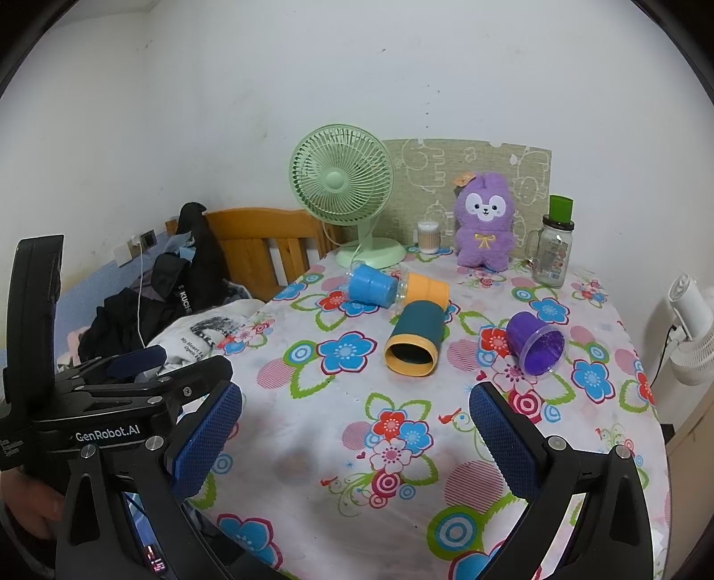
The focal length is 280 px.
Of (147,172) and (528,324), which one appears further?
(147,172)

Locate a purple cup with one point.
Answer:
[536, 341]

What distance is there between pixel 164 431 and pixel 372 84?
2.493 feet

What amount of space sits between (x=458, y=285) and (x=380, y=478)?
40.4 cm

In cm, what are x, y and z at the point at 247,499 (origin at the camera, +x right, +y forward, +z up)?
(-10.9, 21.3, -19.7)

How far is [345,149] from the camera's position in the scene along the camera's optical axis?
1.513 feet

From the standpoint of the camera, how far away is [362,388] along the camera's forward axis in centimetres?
33.5

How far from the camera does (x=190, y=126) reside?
0.785 m

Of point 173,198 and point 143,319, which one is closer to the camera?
point 143,319

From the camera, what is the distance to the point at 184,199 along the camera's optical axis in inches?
40.00

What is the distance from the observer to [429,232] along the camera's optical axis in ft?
2.108

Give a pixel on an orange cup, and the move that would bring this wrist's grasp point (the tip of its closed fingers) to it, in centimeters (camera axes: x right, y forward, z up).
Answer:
[426, 288], offset (11.1, 29.0, 6.4)

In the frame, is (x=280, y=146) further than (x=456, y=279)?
Yes

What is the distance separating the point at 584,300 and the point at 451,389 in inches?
15.30

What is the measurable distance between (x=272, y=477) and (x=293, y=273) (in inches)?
30.04

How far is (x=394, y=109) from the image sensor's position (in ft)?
1.793

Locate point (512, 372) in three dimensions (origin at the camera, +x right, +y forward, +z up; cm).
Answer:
(20.9, 31.4, -8.9)

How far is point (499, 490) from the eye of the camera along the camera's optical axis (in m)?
0.192

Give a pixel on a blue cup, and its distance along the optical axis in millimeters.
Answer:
[373,286], 464 millimeters

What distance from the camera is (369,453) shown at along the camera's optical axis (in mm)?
255
